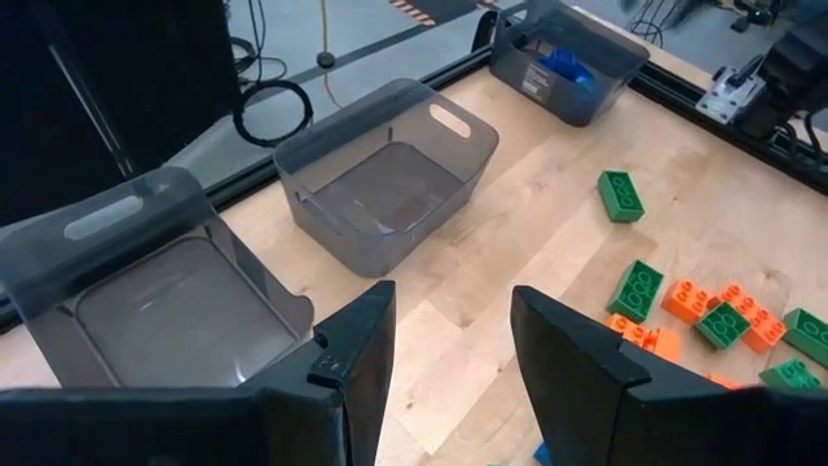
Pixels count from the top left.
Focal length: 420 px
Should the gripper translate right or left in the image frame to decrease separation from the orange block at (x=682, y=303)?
right
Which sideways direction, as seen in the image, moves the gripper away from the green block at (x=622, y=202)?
left
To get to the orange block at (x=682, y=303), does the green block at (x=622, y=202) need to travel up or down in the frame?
down
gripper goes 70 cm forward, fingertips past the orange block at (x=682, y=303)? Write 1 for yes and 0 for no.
1
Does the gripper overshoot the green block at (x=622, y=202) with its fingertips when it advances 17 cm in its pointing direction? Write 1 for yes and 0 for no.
0
